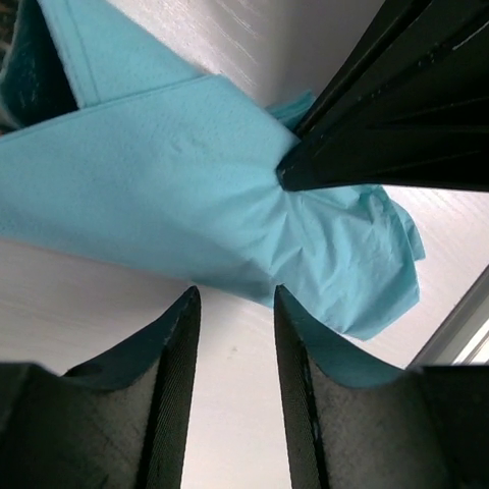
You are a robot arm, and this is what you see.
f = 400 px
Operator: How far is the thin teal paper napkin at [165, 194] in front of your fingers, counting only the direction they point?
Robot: 0.7 cm
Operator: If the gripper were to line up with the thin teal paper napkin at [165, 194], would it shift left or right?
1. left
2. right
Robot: 1. left
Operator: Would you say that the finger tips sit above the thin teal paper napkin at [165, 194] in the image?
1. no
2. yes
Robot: 1. no
